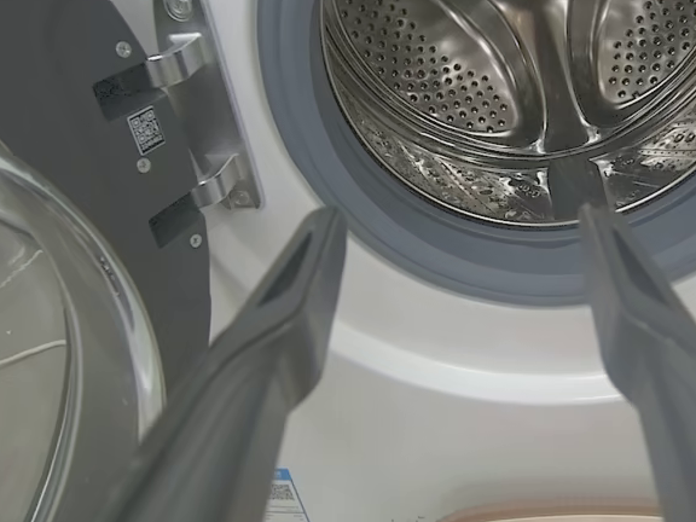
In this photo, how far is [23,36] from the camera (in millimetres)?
261

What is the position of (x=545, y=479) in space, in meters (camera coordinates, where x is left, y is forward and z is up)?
(-0.167, 0.506, -0.186)

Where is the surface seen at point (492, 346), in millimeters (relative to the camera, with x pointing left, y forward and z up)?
(-108, 448, -65)

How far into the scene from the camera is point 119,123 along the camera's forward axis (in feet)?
1.008

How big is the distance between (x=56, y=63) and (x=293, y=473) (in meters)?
0.405

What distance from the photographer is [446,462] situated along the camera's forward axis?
0.518 meters

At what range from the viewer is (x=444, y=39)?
27.41 inches

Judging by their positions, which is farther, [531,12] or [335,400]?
[531,12]

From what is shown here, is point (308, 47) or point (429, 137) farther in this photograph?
point (429, 137)

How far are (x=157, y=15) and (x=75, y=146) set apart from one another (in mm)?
99

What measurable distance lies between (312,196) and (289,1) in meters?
0.127

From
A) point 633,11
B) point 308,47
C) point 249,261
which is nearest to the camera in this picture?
point 308,47

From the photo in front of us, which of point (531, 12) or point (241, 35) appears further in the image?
point (531, 12)

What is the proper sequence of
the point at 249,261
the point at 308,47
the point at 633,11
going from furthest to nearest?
the point at 633,11
the point at 249,261
the point at 308,47

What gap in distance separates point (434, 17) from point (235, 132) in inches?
16.07

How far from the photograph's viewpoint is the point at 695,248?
0.357m

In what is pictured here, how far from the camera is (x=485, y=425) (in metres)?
0.477

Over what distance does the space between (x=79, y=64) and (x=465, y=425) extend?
36.3cm

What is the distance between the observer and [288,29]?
0.331 metres

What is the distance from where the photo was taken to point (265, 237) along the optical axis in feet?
1.413

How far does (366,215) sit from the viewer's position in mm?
399

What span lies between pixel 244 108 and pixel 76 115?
0.105 meters

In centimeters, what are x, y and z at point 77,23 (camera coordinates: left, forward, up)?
(11.8, 27.8, 10.5)
